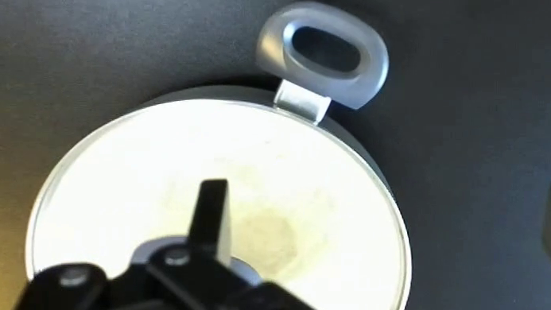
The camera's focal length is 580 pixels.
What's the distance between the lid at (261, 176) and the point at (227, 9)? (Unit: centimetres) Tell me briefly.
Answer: The distance from the lid at (261, 176) to the point at (227, 9) is 12.4cm.
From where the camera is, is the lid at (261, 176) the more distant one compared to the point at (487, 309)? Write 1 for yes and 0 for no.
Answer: 0
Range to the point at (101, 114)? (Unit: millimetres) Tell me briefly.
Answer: From the viewpoint of this photo, the point at (101, 114) is 457mm away.
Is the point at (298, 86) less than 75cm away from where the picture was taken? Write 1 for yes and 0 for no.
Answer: 1
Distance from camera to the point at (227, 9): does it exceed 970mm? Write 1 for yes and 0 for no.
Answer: 0
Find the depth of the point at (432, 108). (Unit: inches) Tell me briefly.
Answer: The z-distance from the camera to the point at (432, 108) is 17.5in.
